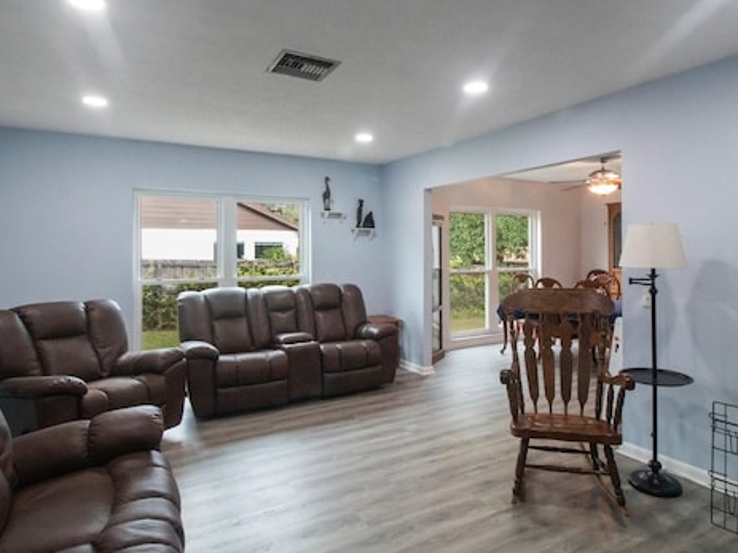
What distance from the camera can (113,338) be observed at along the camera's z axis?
12.8ft

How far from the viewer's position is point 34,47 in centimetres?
263

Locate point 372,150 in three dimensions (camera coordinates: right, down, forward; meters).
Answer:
(0.04, -1.40, 5.28)

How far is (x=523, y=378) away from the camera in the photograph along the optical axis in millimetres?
5339

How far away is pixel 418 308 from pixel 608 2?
391 centimetres

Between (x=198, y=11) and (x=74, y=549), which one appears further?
(x=198, y=11)

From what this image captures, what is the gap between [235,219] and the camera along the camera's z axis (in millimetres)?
5406

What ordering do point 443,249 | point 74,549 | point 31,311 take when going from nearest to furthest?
point 74,549
point 31,311
point 443,249

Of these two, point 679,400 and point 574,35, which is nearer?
point 574,35

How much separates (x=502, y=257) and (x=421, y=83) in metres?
4.79

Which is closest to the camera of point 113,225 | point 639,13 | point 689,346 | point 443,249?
point 639,13

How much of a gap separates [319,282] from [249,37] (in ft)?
11.4

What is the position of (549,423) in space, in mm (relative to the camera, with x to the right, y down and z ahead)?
(1027, 830, 2741)

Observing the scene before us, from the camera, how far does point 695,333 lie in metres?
2.87

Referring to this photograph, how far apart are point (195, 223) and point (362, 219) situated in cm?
195

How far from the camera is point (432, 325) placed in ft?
19.4

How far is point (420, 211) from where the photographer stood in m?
5.48

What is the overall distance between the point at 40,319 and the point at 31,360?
1.05 feet

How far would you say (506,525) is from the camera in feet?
8.23

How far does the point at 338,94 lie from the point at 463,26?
1267 millimetres

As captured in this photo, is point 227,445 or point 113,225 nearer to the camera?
point 227,445

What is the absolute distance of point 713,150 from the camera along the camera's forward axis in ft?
8.97

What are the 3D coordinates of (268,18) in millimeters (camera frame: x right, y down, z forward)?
(-477, -1234, 2269)
